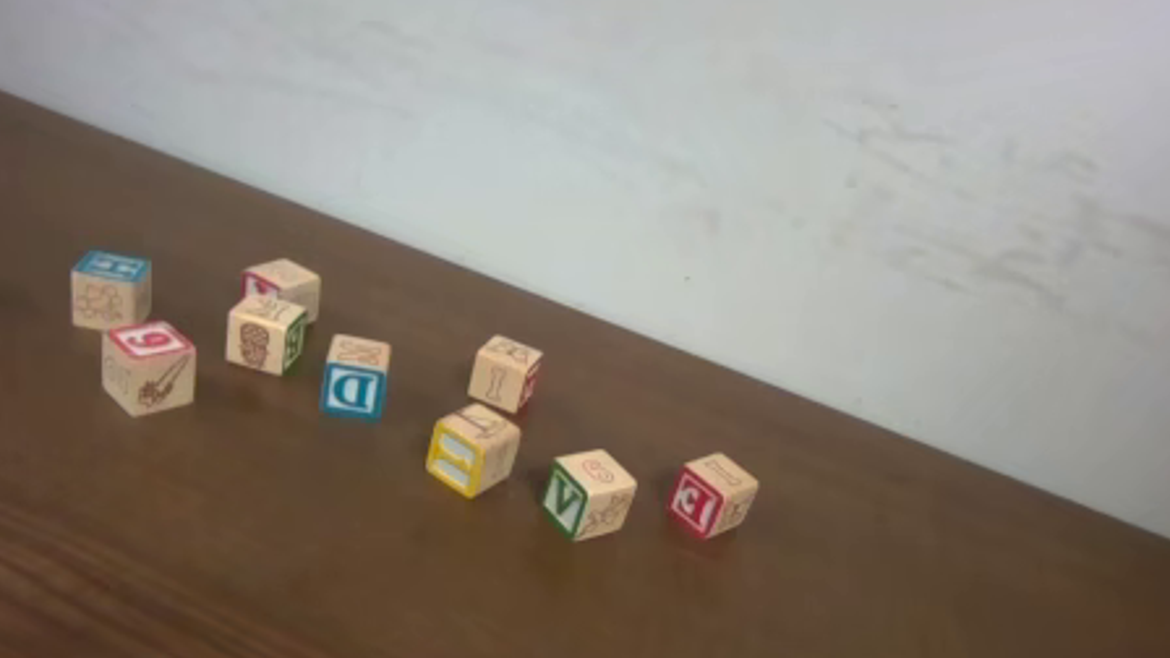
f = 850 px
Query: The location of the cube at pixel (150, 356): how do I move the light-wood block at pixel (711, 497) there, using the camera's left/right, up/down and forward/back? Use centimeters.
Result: left 25.8 centimetres, up 6.8 centimetres, back 4.4 centimetres
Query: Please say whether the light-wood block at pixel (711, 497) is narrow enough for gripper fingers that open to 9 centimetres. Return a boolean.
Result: true
